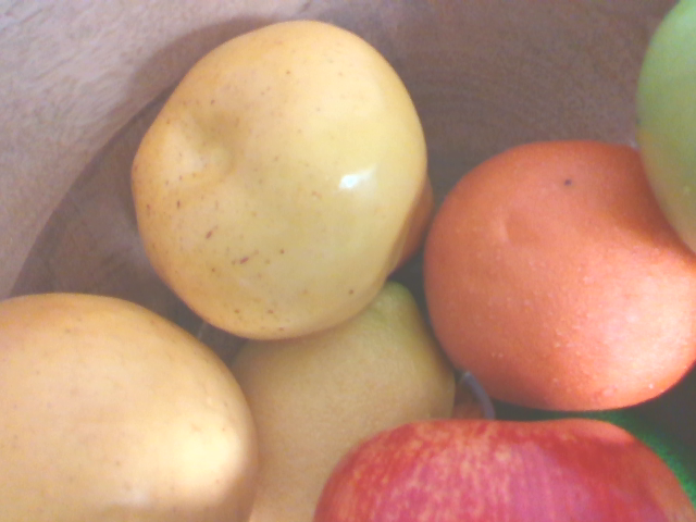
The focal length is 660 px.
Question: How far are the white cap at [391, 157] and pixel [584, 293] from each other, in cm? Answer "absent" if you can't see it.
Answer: absent

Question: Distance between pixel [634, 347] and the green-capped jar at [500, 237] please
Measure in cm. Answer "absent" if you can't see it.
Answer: absent

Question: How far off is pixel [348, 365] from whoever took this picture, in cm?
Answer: 15.2 centimetres

